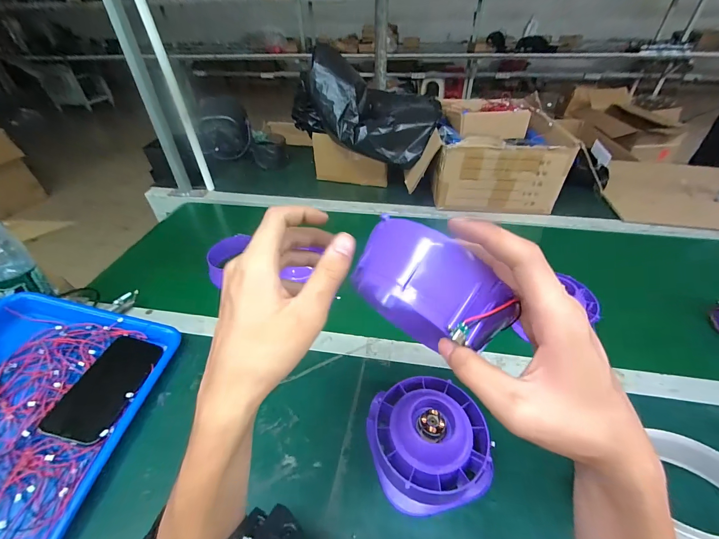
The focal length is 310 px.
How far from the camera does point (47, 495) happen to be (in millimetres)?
348

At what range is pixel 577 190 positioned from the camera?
2.853ft

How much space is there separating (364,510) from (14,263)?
0.62 m

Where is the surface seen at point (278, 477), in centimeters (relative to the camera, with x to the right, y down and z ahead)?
(-9.6, 24.5, 36.8)

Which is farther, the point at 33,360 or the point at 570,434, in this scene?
the point at 33,360

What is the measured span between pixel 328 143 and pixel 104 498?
83.6 centimetres

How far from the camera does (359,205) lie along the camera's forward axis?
83.1cm

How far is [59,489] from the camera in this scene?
35.3 cm

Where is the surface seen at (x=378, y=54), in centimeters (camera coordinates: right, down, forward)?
(12.2, -137.6, 199.4)

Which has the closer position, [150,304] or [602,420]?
[602,420]

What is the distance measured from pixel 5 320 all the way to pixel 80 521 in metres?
0.31

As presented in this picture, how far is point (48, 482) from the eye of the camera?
1.164 feet

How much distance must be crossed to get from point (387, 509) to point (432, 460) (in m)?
0.08

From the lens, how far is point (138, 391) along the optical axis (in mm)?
429

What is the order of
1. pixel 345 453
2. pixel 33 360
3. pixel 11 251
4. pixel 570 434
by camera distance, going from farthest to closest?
pixel 11 251 → pixel 33 360 → pixel 345 453 → pixel 570 434

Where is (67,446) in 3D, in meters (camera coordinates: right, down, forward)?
(-0.355, 0.215, 0.379)

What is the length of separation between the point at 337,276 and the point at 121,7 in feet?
2.76

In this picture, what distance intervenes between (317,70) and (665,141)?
2291 mm

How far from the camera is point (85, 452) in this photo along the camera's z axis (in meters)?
0.38

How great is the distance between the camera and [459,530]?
13.09 inches

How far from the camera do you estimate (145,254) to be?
0.79 meters

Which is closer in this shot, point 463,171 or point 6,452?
point 6,452

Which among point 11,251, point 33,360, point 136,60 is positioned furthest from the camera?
point 136,60
